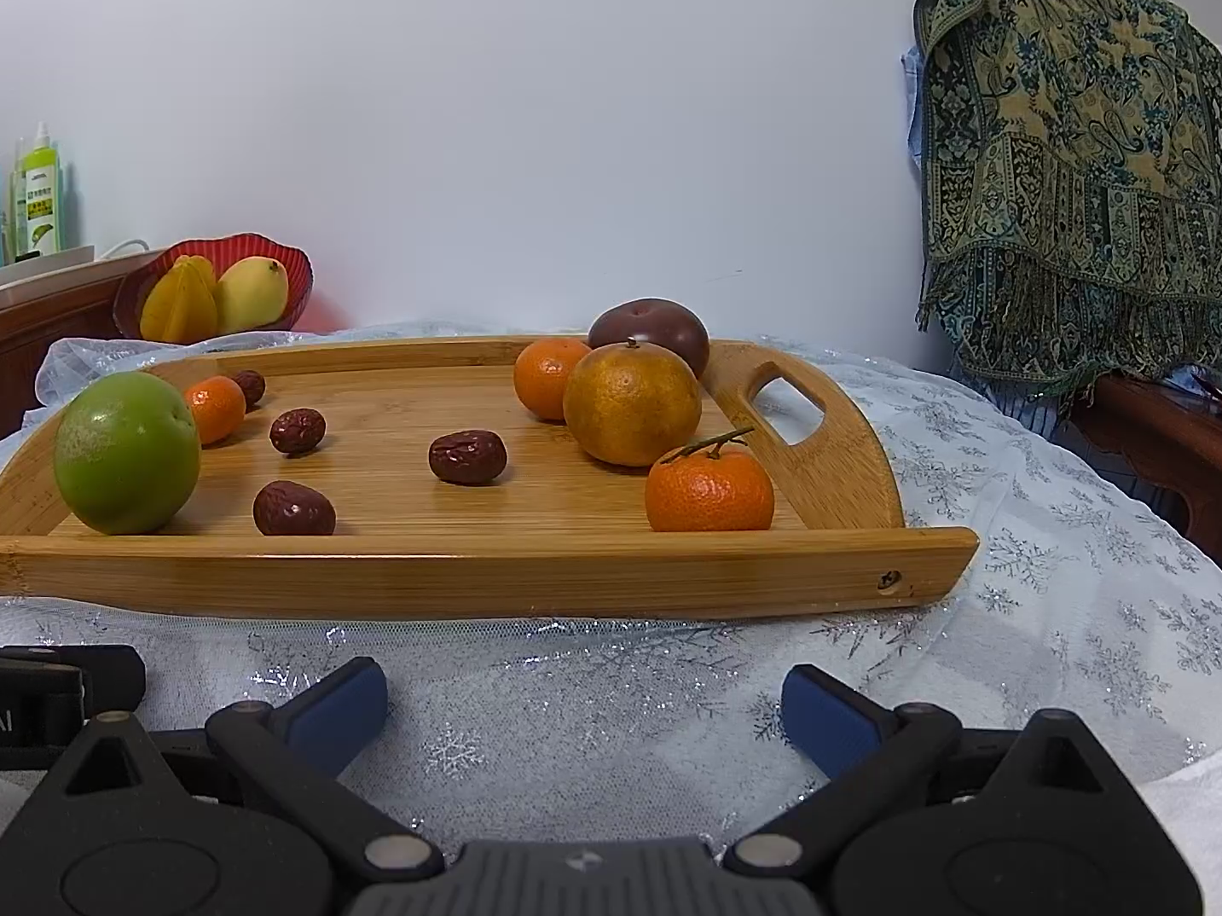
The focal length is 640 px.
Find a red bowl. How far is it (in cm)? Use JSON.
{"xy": [245, 244], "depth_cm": 59.6}
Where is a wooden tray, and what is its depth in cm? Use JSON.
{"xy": [211, 567], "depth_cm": 15.1}
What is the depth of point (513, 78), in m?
0.57
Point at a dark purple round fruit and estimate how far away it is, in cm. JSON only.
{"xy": [667, 325], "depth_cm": 30.4}
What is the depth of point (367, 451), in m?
0.26
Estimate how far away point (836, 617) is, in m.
0.18
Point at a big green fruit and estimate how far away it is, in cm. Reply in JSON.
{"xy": [126, 448], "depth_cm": 16.1}
